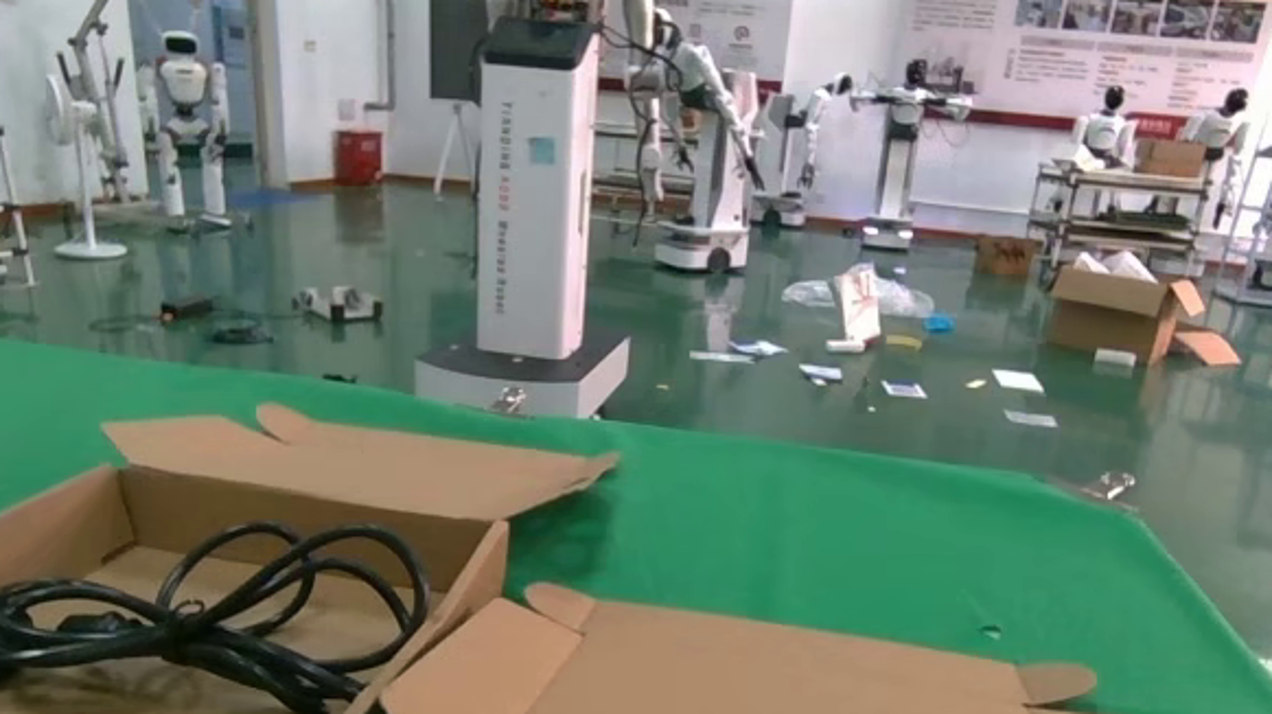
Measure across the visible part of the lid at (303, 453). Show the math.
True size ≈ 30.4 cm
Edges: (108, 425), (574, 492)
Apparent size = √((574 - 108)² + (492 - 425)²) = 471 px
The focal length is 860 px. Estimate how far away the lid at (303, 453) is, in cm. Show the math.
Distance from the camera = focal length × true size / apparent size = 860 × 30.4 / 471 = 55.5 cm
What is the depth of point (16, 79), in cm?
471.2
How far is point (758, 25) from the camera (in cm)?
664.3
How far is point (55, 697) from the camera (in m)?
0.39
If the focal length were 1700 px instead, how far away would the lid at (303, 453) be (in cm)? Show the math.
Distance from the camera = focal length × true size / apparent size = 1700 × 30.4 / 471 = 109.7 cm
